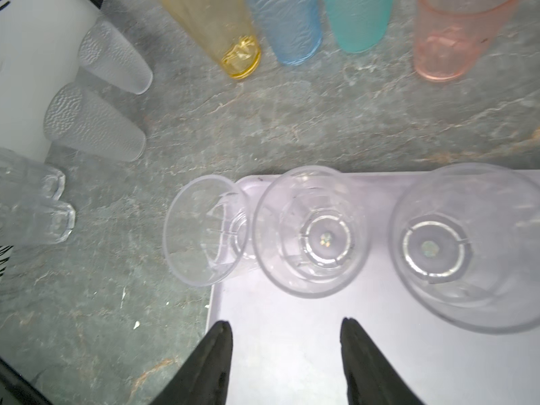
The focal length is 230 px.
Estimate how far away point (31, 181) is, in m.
0.39
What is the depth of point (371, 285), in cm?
21.4
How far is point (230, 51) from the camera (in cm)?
28.4
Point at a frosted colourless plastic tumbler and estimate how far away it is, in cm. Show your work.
Pixel: (86, 124)
Edge pixels: (84, 151), (107, 103)
Apparent size = √((107 − 84)² + (151 − 103)²) = 53 px
True size ≈ 6.9 cm
Distance = focal length × true size ÷ apparent size = 230 × 6.9 ÷ 53 = 29.9 cm
